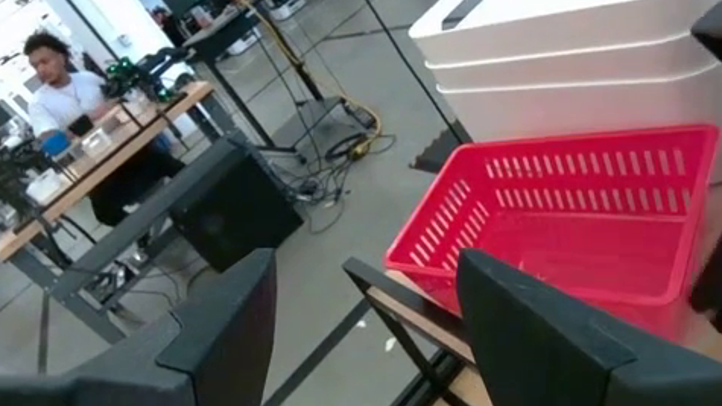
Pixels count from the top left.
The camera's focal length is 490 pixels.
how much behind the desk at (105, 169) is point (319, 98)
Answer in centimetres. Round it. Digits only.
126

I want to know how far point (23, 155) is from the camera. Answer in centimetres. Round it. Digits only.
243

Please determine how far apart point (123, 209) and the desk at (105, 169) are. Answer in centimetres. Round it. Digits only.
38

How far off is point (294, 113) from whoever took this picture? Answer in centimetres. Round it. Digits only.
391

Guess how far point (330, 37) is from the lens. Answer in centimetres. Round it. Digits only.
503

Depth reading at point (452, 204)? Answer in centimetres. Round it. Digits only.
34

Estimate the distance that separates point (294, 113) and point (330, 37). Answer in centimetres. Round it. Digits only.
152

